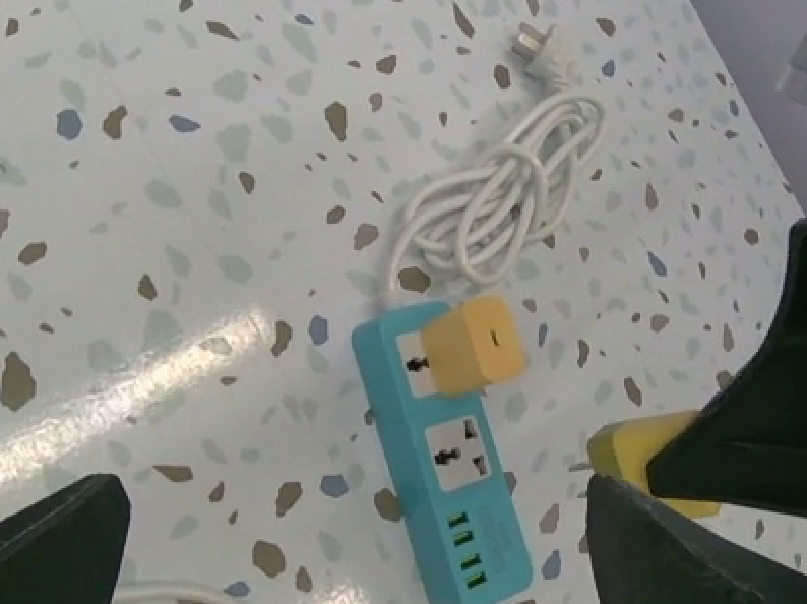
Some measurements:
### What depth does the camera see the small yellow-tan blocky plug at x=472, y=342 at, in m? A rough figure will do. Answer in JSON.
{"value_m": 0.38}

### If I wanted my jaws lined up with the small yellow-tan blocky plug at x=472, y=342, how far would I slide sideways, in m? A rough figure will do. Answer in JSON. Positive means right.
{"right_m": 0.05}

